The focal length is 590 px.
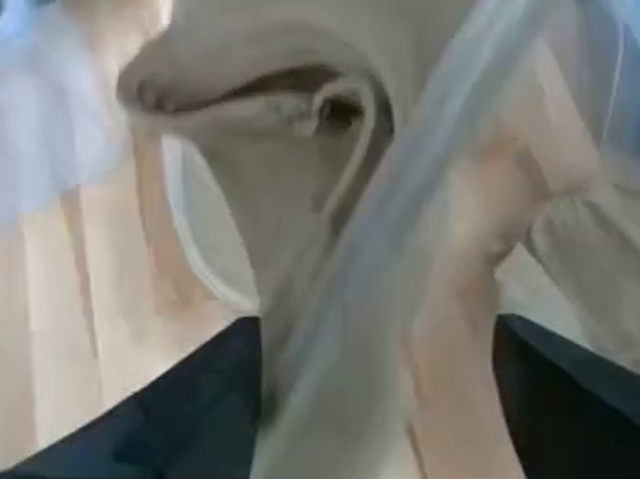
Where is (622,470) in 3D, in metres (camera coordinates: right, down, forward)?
(0.035, 0.027, 0.066)

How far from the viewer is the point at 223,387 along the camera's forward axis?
7.8 centimetres

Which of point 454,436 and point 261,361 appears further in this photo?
point 454,436

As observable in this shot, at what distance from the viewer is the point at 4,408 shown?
0.384 meters

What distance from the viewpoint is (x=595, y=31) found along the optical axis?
32.8 cm

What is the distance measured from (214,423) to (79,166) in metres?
0.408

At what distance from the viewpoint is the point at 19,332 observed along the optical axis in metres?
0.405

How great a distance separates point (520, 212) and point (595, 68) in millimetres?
95

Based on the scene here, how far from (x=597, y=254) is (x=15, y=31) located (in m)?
0.341

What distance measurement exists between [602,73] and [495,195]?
3.68 inches

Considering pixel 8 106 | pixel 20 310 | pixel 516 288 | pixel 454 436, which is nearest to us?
pixel 516 288

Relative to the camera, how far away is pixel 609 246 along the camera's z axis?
1.080 ft

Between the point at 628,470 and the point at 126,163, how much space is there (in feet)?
1.407

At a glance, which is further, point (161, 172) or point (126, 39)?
point (126, 39)

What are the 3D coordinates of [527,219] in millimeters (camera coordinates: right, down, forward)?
(130, -13, 366)

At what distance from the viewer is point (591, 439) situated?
0.072 m

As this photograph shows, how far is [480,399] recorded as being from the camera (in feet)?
1.078

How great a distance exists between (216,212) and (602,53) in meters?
0.245

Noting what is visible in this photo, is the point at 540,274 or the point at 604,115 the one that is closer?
the point at 540,274

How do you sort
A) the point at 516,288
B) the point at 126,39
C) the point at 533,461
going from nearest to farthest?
the point at 533,461, the point at 516,288, the point at 126,39

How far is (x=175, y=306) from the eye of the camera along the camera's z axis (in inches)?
15.36

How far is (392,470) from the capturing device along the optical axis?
1.058 feet

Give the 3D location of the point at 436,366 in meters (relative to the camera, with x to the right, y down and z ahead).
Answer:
(0.068, 0.074, 0.341)
